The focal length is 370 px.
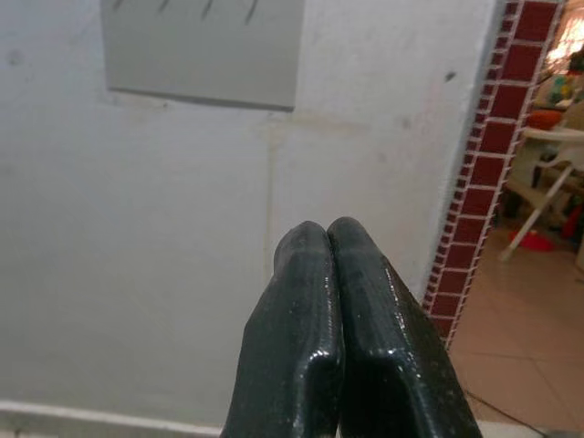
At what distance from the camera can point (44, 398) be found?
0.855 m

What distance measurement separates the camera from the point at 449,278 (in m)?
0.646

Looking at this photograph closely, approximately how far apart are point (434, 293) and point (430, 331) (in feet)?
2.140

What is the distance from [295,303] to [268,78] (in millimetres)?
541

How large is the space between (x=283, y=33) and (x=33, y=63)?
38.9 cm

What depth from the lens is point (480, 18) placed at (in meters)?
0.514

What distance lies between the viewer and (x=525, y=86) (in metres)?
0.520

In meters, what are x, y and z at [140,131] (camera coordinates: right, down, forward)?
(-0.247, -0.136, 0.600)

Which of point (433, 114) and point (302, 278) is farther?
point (433, 114)

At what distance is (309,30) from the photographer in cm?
52.6

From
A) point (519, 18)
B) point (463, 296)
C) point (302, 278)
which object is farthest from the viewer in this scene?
point (463, 296)

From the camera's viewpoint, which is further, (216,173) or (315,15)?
(216,173)

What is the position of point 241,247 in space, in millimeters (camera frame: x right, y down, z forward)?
(-93, 59, 674)

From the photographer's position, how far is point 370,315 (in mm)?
61

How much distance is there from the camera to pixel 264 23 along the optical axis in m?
0.524

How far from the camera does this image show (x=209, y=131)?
595mm

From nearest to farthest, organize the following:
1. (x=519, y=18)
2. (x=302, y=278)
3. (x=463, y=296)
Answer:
(x=302, y=278), (x=519, y=18), (x=463, y=296)

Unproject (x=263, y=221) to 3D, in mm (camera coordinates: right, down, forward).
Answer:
(-51, 10, 651)

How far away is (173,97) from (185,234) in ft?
0.783

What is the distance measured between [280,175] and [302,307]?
56.3cm

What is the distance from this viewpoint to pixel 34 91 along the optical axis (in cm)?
58.5

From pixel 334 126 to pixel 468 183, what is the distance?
0.233m
